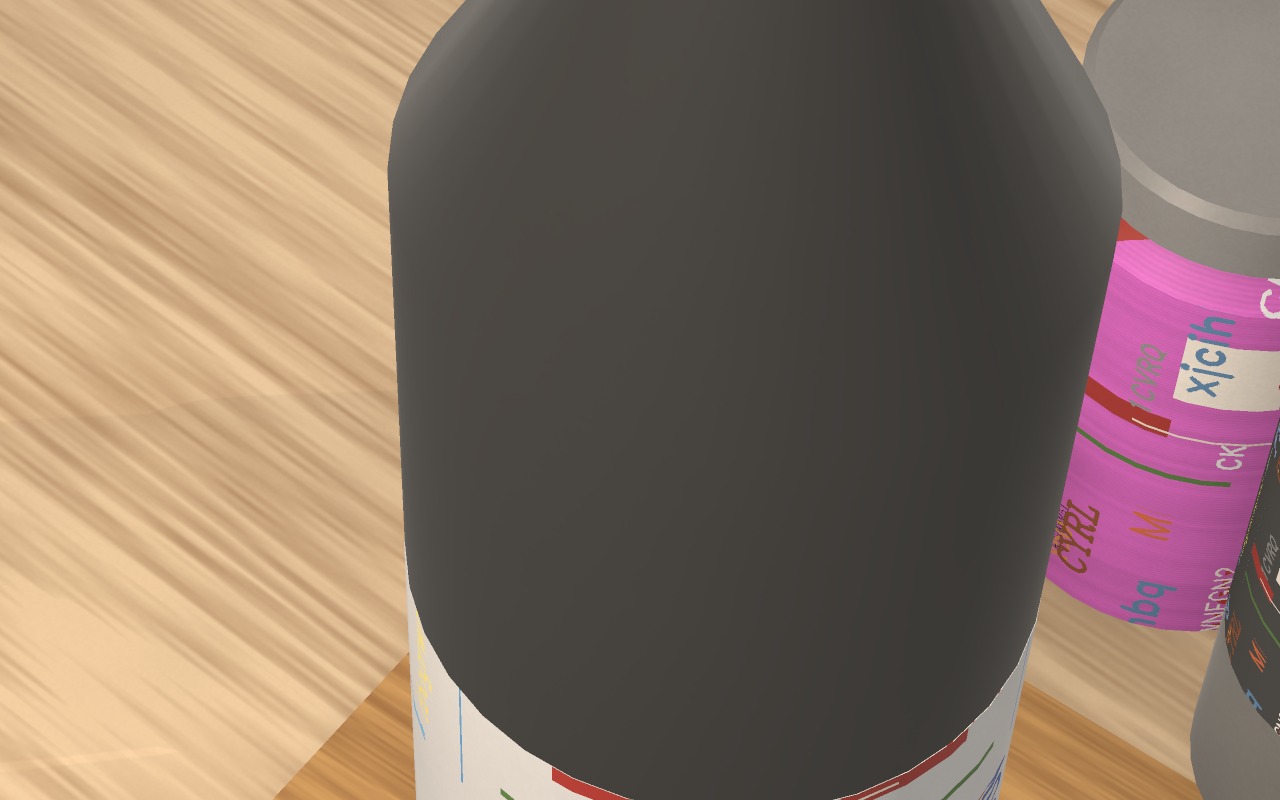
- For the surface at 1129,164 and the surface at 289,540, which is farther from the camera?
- The surface at 289,540
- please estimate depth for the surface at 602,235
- 38.1 cm
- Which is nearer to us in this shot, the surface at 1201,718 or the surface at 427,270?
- The surface at 427,270
